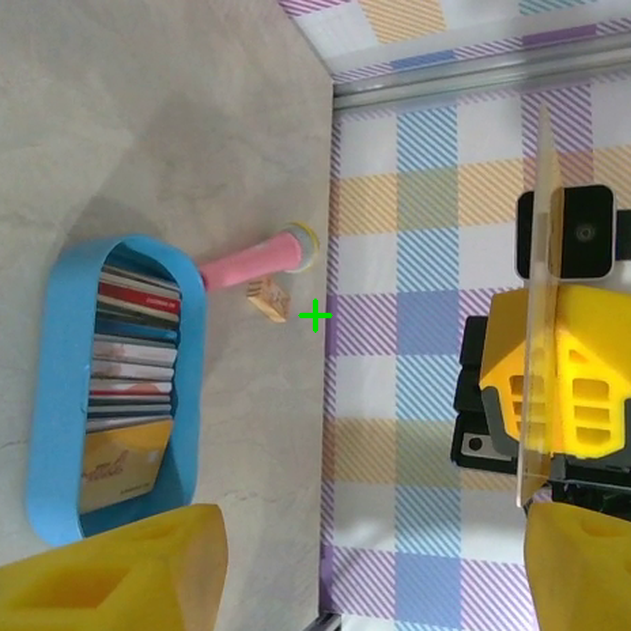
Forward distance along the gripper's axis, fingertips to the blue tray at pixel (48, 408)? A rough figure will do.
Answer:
roughly 0.17 m
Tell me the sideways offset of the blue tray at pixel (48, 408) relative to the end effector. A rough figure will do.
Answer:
left 0.18 m
